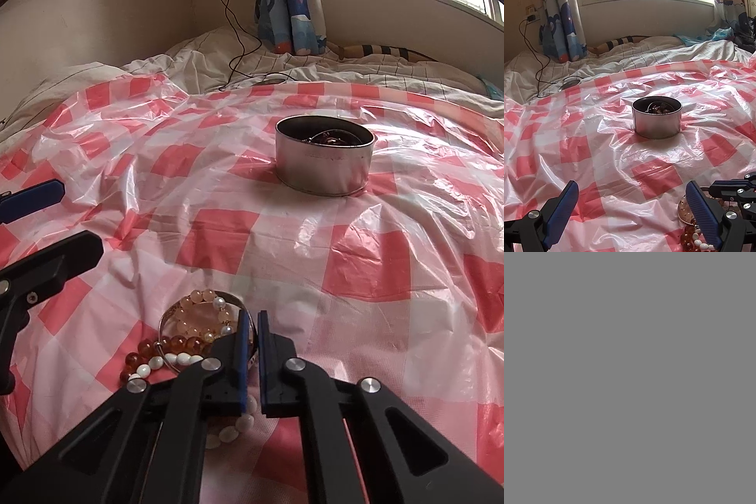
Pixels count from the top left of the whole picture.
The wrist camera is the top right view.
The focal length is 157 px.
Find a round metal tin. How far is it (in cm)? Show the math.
Position in the image: (657, 126)
Opposite edges: (632, 117), (681, 117)
Apparent size = 681 − 632 = 49 px
True size ≈ 9.1 cm
Depth = focal length × true size / apparent size = 157 × 9.1 / 49 = 29.2 cm
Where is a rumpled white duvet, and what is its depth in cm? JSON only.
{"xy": [622, 59], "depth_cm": 73.2}
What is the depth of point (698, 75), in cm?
51.2
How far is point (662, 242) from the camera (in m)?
0.145
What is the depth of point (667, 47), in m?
0.834
